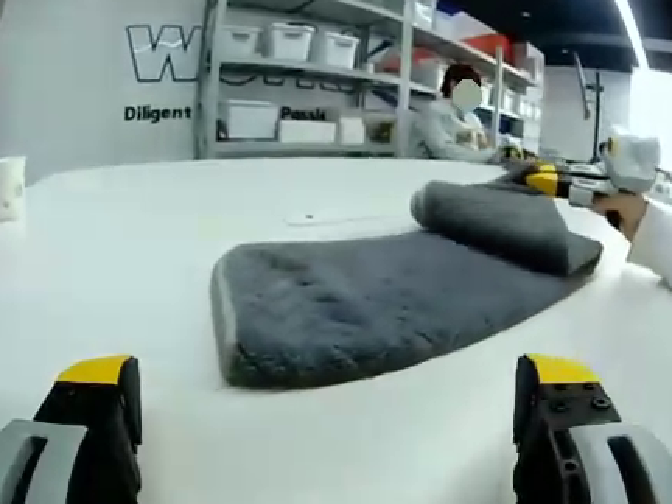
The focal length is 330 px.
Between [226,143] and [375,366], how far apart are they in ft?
6.80

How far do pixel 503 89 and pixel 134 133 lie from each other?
12.595ft

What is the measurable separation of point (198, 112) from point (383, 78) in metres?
1.46

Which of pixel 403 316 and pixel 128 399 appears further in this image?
pixel 403 316

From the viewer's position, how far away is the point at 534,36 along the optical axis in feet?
12.01

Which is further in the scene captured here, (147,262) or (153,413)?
(147,262)

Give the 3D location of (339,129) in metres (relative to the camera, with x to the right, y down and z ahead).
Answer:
(0.035, -0.994, 2.573)

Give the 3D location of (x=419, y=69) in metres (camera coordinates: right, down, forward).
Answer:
(0.832, -1.757, 2.794)

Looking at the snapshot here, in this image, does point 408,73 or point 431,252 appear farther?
point 408,73

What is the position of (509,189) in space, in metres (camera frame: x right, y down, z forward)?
(0.223, -0.075, 0.376)

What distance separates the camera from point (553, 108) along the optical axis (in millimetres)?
4739

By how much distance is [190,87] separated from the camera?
82.89 inches

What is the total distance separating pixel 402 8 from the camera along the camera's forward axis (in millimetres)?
2319

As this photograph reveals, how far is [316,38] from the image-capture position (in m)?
1.99

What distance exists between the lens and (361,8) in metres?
2.01

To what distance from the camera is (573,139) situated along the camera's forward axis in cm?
454.0

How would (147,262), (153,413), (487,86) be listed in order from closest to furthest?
(153,413) → (147,262) → (487,86)

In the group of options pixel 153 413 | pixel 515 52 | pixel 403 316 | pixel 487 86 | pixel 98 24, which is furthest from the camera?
pixel 515 52

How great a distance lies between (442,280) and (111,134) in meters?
2.54

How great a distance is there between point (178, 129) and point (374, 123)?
1.76m

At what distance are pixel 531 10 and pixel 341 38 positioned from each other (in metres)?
3.16

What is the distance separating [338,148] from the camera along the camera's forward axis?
245.1 cm

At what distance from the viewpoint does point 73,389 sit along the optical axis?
2.67 inches
